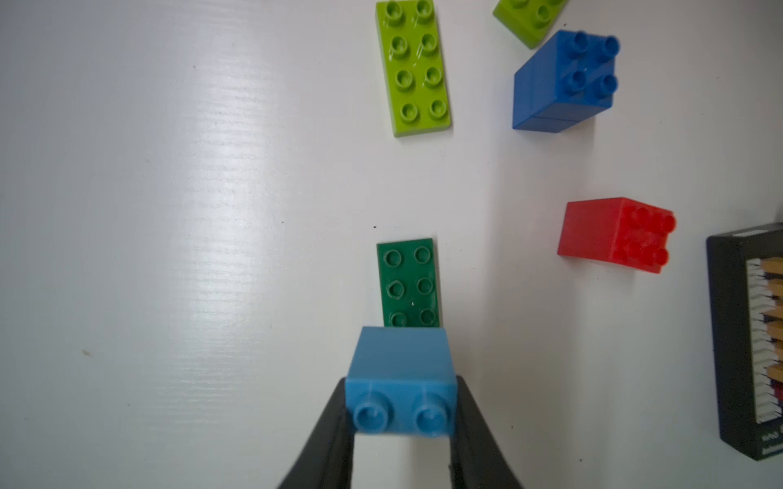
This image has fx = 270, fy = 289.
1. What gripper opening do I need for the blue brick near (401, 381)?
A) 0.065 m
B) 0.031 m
B) 0.031 m
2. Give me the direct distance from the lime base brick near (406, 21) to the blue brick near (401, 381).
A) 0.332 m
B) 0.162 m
B) 0.162 m
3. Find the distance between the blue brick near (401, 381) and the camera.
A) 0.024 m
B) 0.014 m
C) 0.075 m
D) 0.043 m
C) 0.075 m
